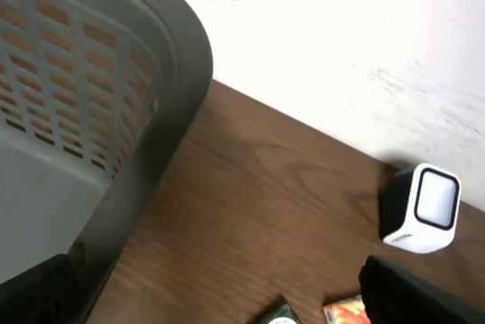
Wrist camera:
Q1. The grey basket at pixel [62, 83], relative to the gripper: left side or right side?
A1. left

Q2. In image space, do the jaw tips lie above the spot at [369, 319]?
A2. yes

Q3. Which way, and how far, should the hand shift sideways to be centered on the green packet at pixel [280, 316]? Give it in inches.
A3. 3.2 to the right

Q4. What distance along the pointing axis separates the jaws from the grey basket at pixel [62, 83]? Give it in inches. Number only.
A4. 7.5

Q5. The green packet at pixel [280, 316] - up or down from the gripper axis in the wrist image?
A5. down

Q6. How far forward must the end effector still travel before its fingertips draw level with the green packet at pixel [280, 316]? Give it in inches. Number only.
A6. 7.0

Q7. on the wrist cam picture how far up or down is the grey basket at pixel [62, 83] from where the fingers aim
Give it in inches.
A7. 0.9 up

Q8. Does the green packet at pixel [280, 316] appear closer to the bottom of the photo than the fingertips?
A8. yes

